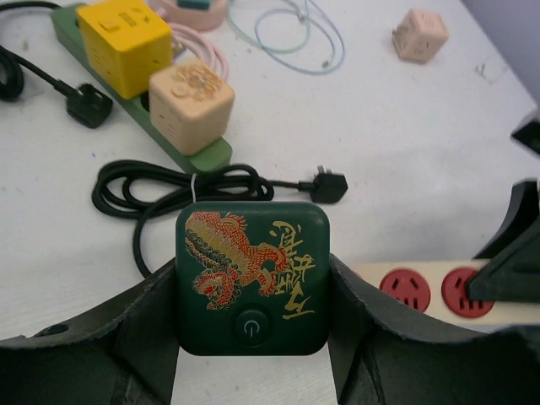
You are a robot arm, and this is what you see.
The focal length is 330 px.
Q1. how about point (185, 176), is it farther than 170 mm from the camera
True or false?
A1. true

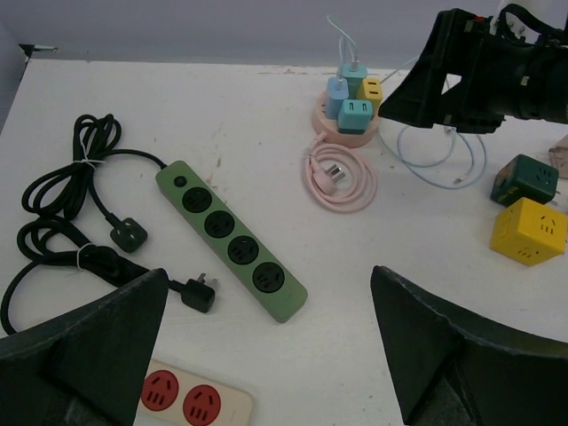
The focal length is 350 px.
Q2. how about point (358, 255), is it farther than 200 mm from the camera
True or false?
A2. true

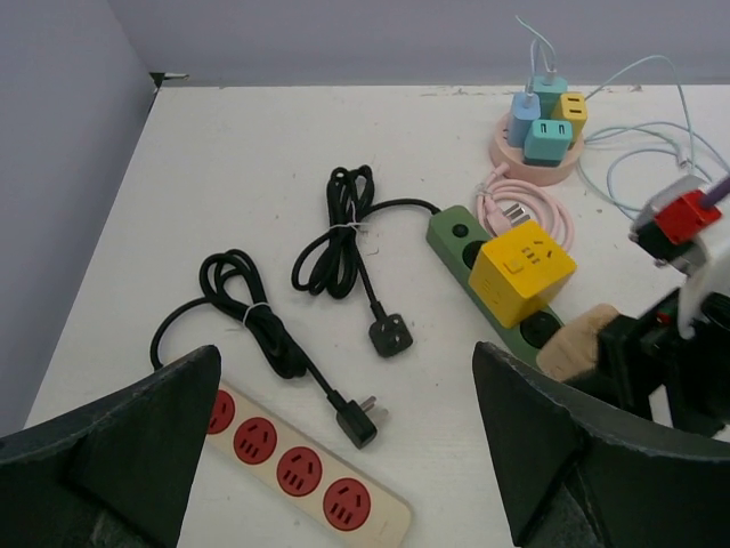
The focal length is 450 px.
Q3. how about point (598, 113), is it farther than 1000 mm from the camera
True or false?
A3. false

